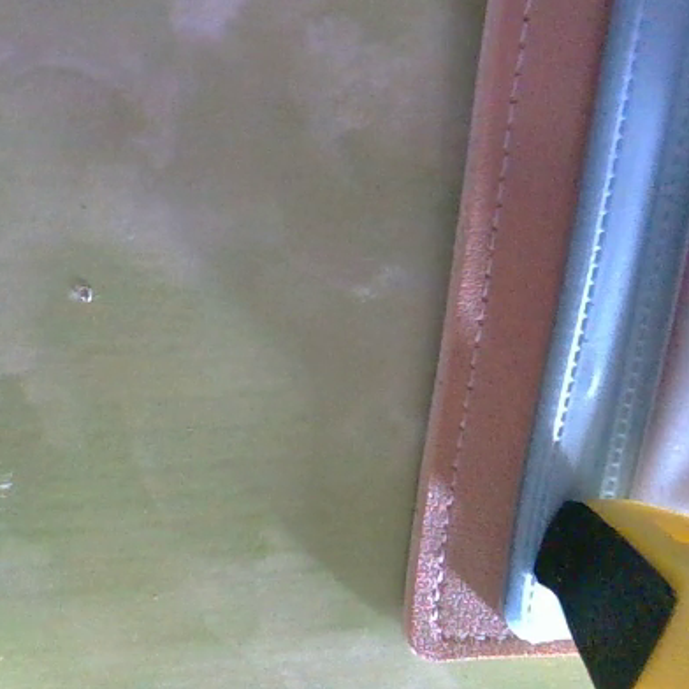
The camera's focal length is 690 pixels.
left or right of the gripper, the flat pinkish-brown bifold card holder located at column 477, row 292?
Hmm, right.
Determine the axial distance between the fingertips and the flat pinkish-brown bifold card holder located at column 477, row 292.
Roughly 0.7 cm ahead of the tips.
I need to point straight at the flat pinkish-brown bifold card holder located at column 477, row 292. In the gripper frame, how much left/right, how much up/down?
Shift 2.8 cm to the right and 2.8 cm up.
